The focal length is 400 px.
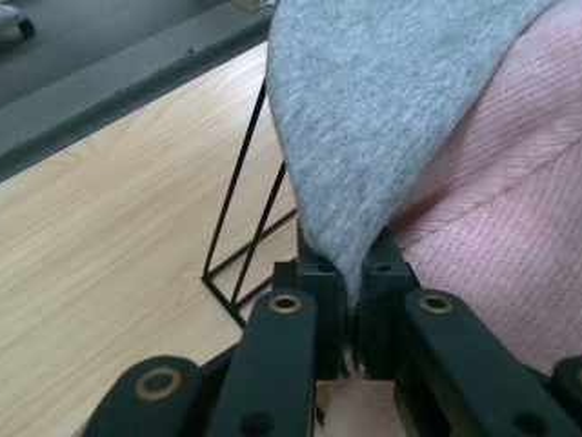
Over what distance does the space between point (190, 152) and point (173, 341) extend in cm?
16.1

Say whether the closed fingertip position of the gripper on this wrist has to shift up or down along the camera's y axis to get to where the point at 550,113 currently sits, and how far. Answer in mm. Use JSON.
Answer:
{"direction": "up", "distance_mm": 32}

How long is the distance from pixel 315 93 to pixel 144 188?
0.255 metres

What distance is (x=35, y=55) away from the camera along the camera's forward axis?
4.555 feet

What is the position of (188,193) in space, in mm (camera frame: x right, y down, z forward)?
(-80, -19, 312)

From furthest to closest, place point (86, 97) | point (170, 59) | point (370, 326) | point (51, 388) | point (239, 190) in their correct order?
point (170, 59), point (86, 97), point (239, 190), point (51, 388), point (370, 326)

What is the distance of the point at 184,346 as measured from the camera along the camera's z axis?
0.245 meters

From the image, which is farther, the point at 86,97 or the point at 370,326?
the point at 86,97

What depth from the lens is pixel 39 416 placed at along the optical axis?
22.6 cm

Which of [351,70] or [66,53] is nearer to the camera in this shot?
[351,70]

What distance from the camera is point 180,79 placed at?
1.311 m

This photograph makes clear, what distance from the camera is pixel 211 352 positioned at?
9.57 inches

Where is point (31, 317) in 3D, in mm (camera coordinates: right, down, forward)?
(-169, 65, 258)

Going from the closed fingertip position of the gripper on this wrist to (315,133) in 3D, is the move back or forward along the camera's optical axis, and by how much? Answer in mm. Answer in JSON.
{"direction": "back", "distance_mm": 23}

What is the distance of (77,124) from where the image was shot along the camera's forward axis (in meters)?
1.201

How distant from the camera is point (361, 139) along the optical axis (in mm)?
88

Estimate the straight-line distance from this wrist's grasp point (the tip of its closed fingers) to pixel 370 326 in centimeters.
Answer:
3.8

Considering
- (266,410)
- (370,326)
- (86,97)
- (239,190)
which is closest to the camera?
(266,410)

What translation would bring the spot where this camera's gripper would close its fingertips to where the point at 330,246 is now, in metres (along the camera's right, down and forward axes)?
(-0.003, -0.001, -0.027)

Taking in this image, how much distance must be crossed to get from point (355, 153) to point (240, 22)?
159.5cm

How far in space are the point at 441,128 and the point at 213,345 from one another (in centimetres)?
20.5

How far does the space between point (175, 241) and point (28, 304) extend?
0.103 m

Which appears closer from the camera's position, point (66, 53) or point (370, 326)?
point (370, 326)

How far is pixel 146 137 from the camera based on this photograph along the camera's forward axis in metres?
0.348

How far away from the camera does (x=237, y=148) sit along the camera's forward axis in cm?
33.8

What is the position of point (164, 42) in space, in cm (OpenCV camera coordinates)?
(-45.4, -63.2, 142.2)

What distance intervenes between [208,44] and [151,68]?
221mm
